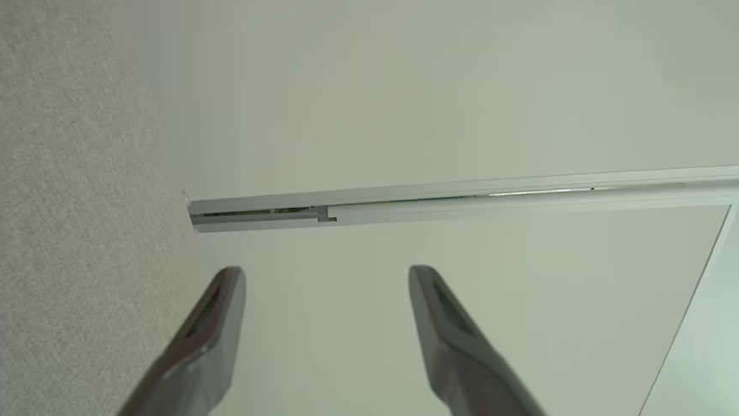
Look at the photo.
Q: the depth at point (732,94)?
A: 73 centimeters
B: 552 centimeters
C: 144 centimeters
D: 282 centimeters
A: A: 73 centimeters
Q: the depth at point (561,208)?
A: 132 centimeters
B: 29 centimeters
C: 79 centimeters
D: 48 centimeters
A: C: 79 centimeters
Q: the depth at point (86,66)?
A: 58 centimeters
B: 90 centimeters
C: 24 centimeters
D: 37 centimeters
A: C: 24 centimeters
